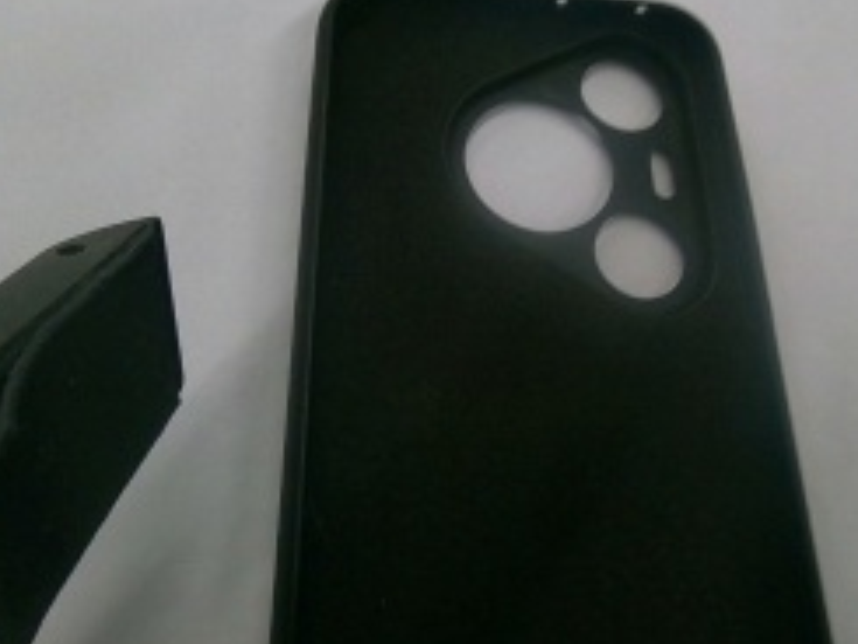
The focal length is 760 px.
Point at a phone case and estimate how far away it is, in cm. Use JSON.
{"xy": [544, 495], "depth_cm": 11.8}
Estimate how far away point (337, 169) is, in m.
0.135
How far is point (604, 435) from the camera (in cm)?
12.3
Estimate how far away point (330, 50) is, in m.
0.142
